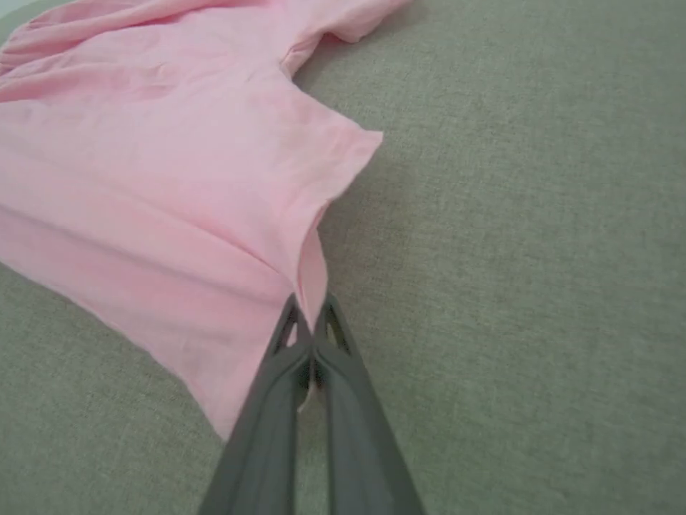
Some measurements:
i need the depth for pixel (189, 480)
A: 0.132 metres
B: 0.273 metres
C: 0.190 metres
A

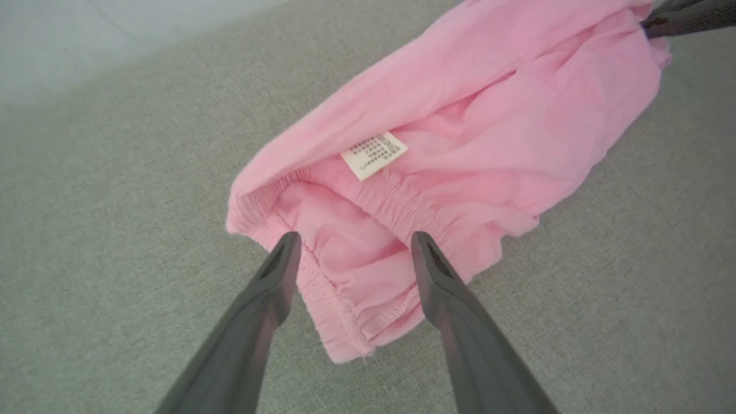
i need the depth for pixel (542, 305)
A: 0.109 metres
B: 0.322 metres
C: 0.224 metres
D: 0.156 metres
D

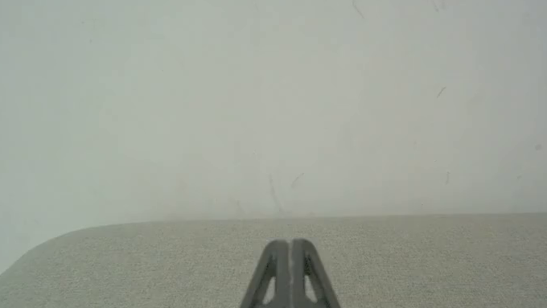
i need the depth for pixel (0, 143)
A: 0.397 metres
B: 0.580 metres
B

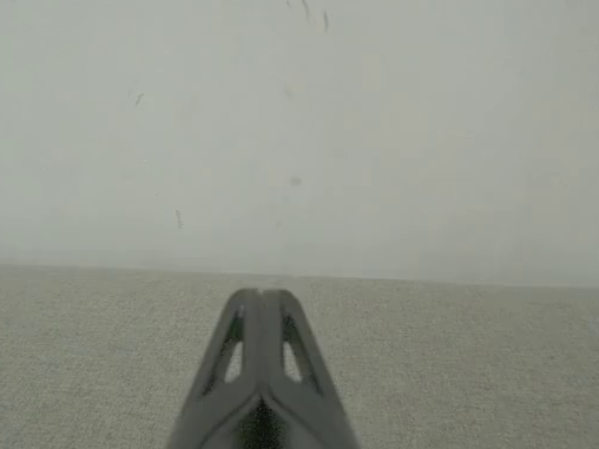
i need the depth for pixel (336, 131)
A: 0.551 metres
B: 0.811 metres
A

